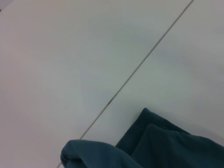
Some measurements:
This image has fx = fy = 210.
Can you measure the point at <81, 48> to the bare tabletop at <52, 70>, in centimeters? 8.8 cm
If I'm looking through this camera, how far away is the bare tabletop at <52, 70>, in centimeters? 51.9 cm
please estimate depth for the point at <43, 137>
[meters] 0.422 m
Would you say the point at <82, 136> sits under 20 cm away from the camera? No
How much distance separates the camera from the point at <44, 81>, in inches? 20.0 in
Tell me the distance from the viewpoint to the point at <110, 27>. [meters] 0.543 m
